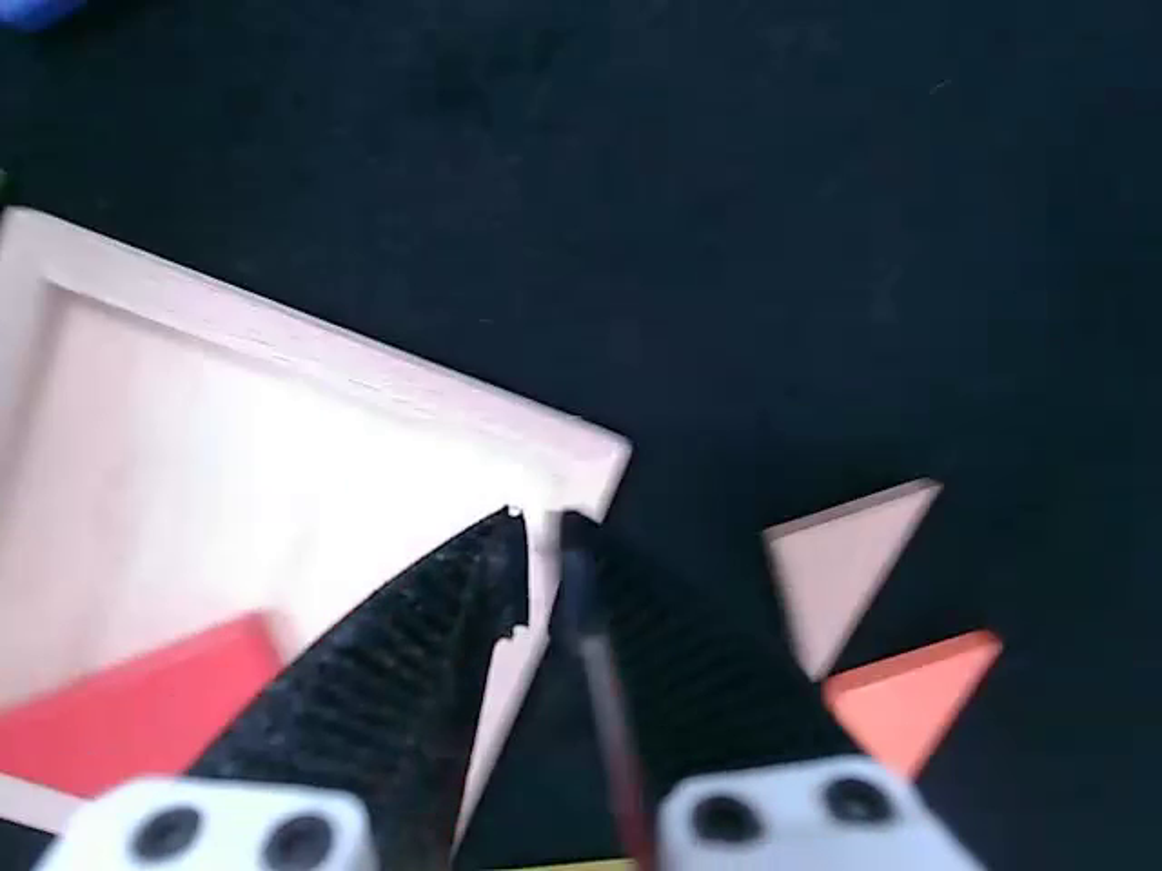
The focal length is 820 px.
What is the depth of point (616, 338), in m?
0.17
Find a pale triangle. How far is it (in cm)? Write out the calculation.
Location: (832, 554)
Edge pixels: (784, 525), (880, 583)
Apparent size = √((880 - 784)² + (583 - 525)²) = 112 px
True size ≈ 2.6 cm
Distance from the camera = focal length × true size / apparent size = 820 × 2.6 / 112 = 19.0 cm
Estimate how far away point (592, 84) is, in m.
0.16
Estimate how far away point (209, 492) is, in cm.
16.7
